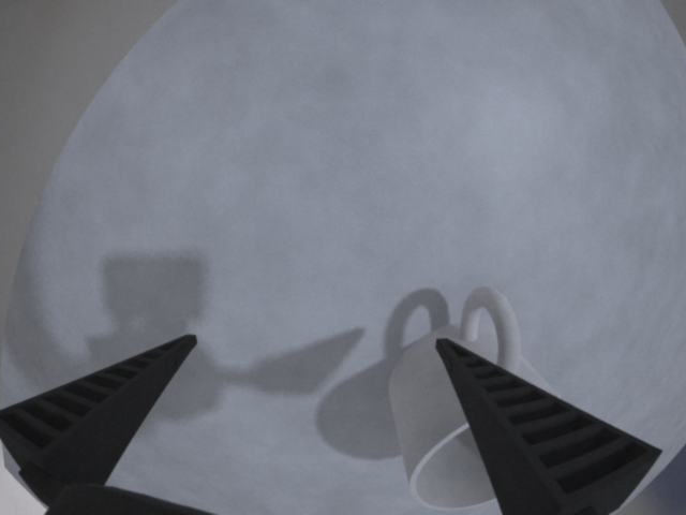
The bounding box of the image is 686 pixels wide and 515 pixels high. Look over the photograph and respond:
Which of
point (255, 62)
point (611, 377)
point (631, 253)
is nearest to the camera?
point (255, 62)

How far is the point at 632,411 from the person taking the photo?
212 millimetres

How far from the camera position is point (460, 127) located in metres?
0.144

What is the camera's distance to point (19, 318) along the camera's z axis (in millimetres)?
172

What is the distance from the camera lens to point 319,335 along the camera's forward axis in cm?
17.2

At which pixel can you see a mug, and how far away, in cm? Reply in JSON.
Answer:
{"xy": [441, 410], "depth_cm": 11.5}

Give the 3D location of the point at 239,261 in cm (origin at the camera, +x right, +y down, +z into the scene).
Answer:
(-5.8, 0.2, 16.1)

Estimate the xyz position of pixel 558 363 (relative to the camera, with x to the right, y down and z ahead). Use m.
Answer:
(0.170, 0.083, 0.183)

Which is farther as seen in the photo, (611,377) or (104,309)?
(611,377)

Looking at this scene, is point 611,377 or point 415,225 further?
point 611,377

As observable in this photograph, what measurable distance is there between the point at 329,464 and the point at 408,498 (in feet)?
0.327

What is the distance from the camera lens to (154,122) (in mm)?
141

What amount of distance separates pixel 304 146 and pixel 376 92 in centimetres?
4.8

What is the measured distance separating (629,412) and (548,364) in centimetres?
22.5

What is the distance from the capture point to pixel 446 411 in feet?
0.369

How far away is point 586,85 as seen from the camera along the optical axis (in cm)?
13.4

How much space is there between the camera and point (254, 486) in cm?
21.1

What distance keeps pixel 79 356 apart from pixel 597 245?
422 mm
